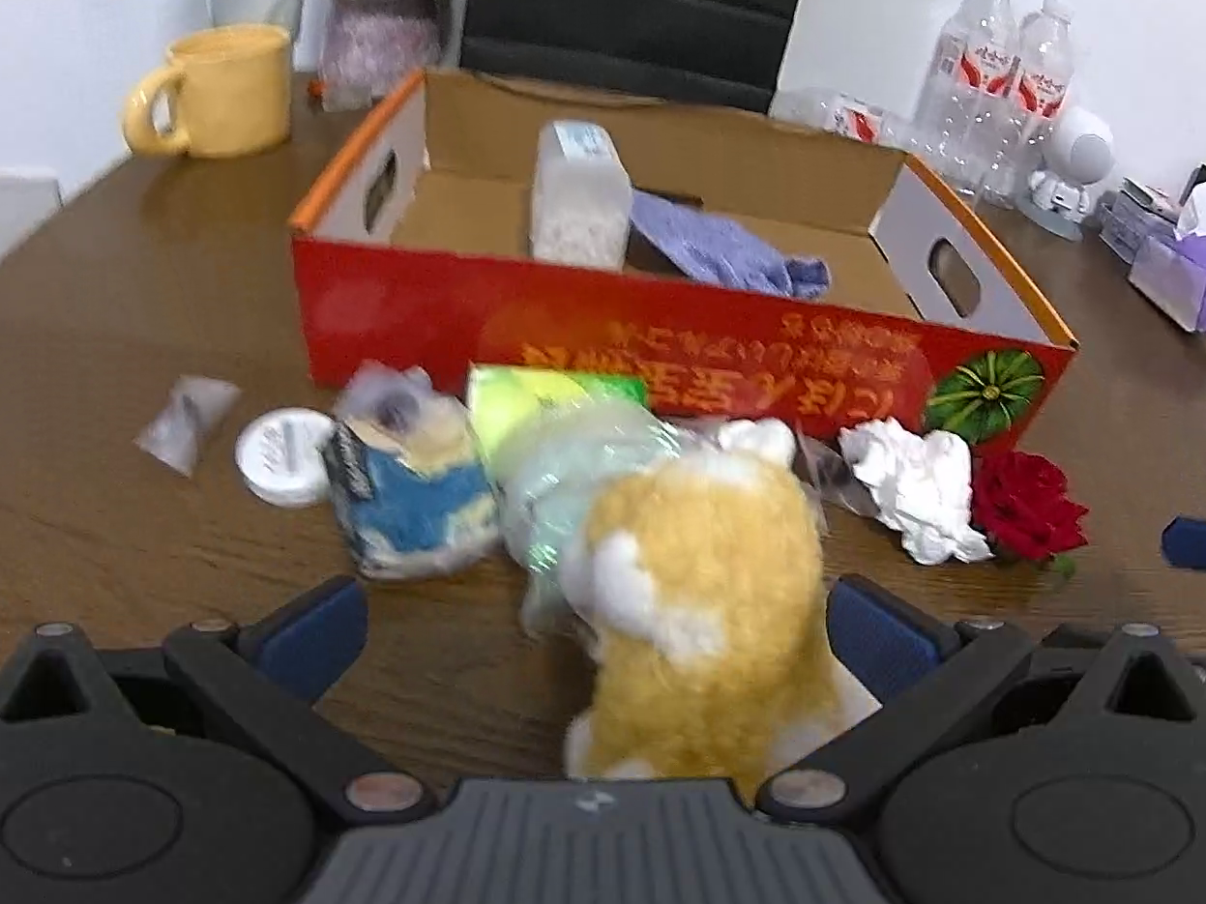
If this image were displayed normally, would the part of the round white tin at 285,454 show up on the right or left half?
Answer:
left
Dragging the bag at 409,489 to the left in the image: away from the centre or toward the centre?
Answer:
away from the centre
